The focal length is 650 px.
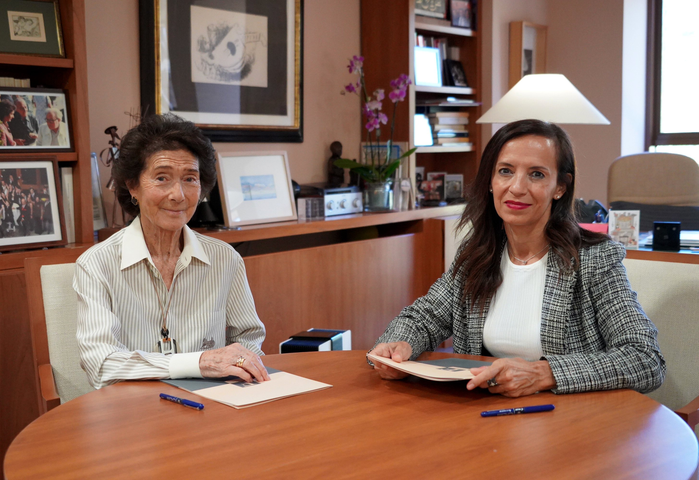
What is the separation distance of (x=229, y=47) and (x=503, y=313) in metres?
2.20

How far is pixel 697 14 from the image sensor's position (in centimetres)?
473

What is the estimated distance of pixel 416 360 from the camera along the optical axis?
61.6 inches

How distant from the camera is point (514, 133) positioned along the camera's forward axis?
5.44 feet

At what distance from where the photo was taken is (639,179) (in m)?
3.95

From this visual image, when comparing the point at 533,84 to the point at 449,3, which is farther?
the point at 449,3

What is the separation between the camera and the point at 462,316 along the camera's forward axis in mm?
1712

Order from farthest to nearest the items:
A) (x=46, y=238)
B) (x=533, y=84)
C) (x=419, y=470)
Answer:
(x=533, y=84)
(x=46, y=238)
(x=419, y=470)

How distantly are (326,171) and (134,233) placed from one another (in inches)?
83.3

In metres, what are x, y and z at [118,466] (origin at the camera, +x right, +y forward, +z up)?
(-0.36, 1.01, -0.35)

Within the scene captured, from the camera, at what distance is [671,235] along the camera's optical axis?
2.51 meters

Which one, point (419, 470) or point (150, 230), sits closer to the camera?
point (419, 470)

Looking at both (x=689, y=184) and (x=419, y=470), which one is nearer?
(x=419, y=470)

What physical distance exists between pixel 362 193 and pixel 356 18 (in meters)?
1.08

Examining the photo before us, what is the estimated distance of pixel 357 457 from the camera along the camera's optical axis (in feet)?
3.38

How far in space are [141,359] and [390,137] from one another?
2.63 m

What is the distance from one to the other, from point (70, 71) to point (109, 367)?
1392mm

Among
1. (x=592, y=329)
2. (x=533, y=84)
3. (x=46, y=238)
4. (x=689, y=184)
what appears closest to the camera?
(x=592, y=329)

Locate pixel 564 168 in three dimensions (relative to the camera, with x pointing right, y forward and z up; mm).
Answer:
(550, 1669, 183)

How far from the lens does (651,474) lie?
3.15 feet

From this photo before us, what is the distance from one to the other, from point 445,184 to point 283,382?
300 cm

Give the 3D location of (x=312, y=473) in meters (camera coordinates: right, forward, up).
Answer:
(-0.06, 0.98, -0.35)

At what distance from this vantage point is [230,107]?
3.27 meters
